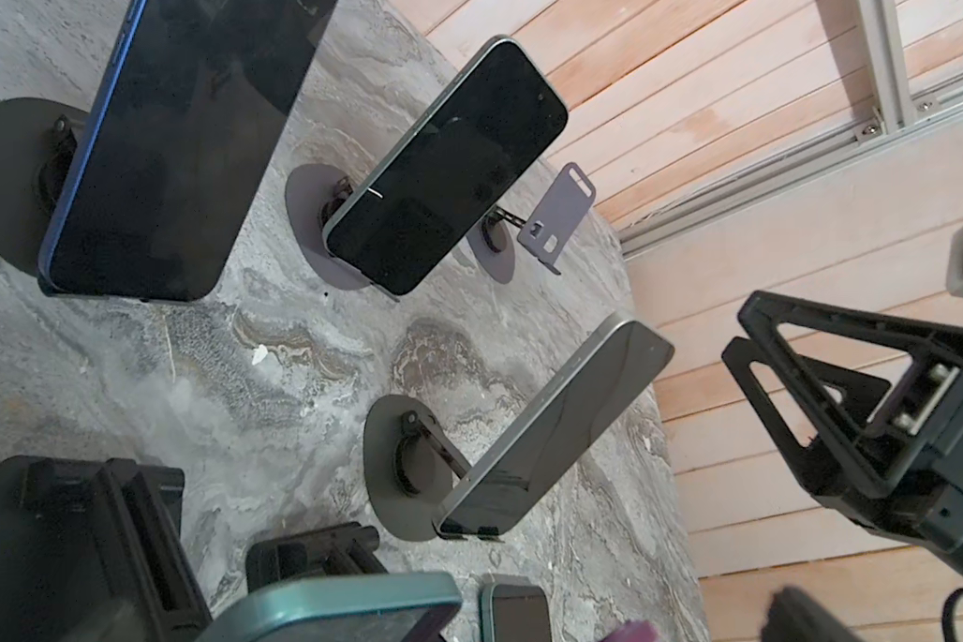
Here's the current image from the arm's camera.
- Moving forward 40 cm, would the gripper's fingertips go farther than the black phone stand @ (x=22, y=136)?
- Yes
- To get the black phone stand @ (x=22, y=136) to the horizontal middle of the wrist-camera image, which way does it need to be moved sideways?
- Right
